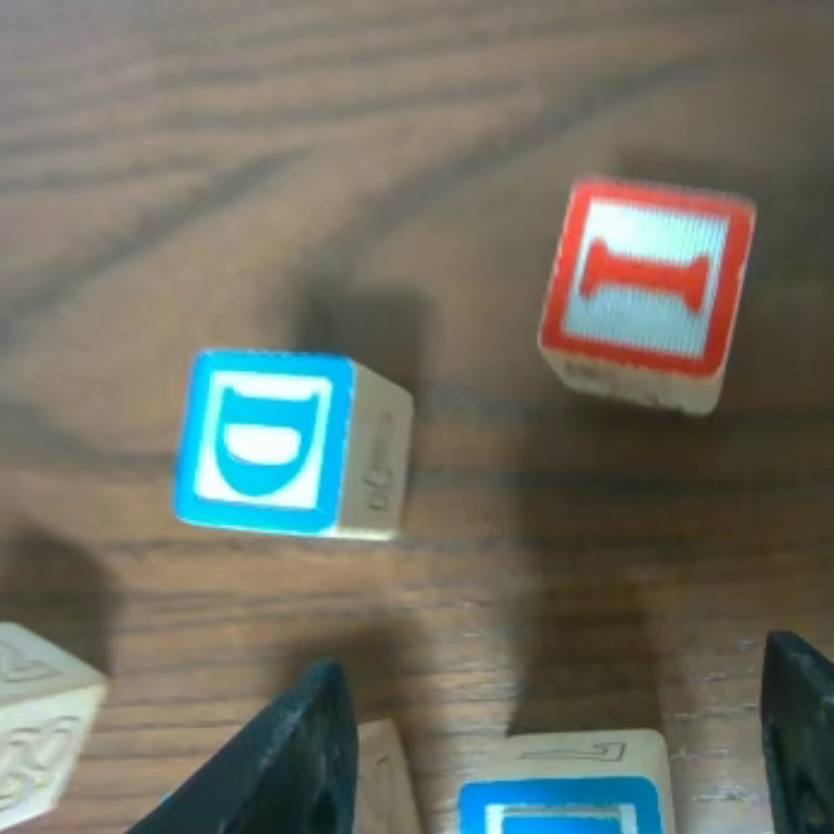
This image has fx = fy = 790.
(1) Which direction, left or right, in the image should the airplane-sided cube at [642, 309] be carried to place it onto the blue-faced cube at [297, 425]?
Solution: Left
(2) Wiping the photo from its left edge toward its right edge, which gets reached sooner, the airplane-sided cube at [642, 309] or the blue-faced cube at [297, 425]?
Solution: The blue-faced cube
